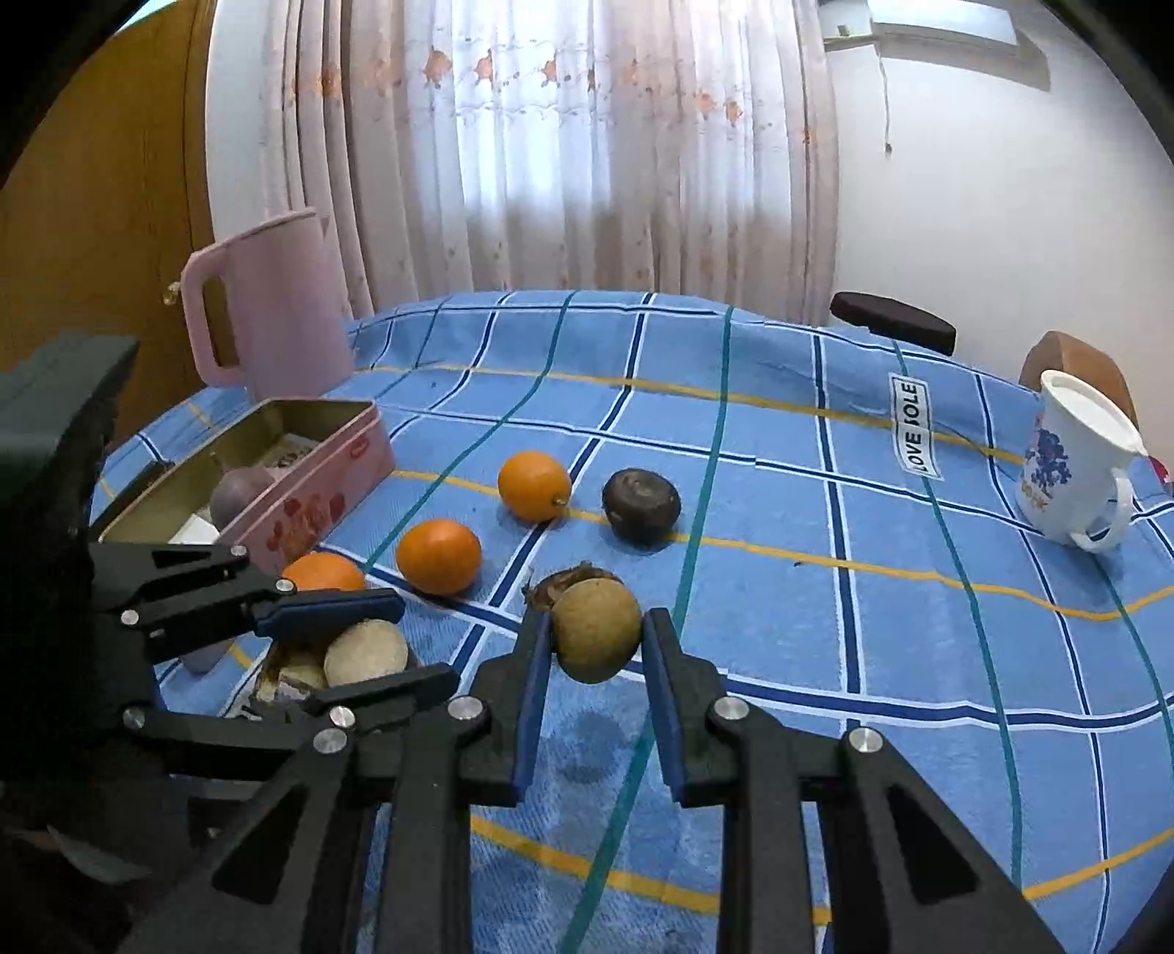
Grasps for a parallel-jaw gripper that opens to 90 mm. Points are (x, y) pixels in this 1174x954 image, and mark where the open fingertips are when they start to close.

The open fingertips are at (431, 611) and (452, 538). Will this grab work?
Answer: Yes

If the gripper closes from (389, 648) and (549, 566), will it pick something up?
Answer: No

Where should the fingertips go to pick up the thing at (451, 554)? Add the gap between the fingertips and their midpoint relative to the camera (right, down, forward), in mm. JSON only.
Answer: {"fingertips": [[370, 567], [527, 572]], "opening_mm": 80, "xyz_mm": [-68, 30, 198]}

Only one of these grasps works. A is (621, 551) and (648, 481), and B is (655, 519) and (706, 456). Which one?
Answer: A

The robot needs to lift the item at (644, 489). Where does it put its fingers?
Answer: [[580, 513], [699, 515]]

